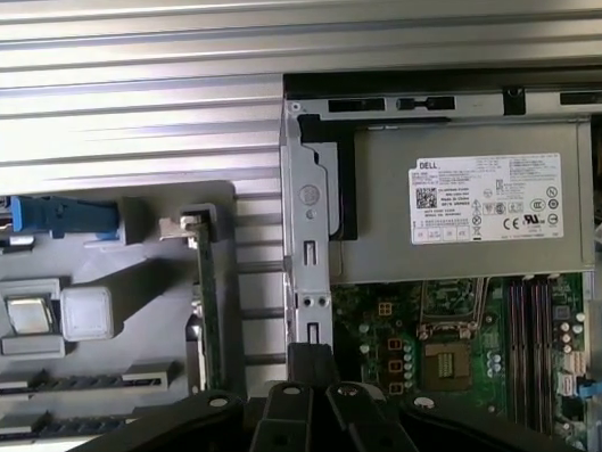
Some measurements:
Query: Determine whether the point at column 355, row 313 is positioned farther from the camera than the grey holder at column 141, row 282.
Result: yes
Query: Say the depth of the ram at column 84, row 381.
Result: 35.4 centimeters
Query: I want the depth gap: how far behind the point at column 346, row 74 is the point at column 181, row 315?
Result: 15.5 centimeters
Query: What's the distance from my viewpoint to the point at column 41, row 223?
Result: 22.0 centimeters
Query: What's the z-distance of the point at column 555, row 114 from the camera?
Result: 22.1 centimeters
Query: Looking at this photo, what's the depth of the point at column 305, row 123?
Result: 21.0 centimeters
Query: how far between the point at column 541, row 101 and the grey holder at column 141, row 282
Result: 26.1 centimeters
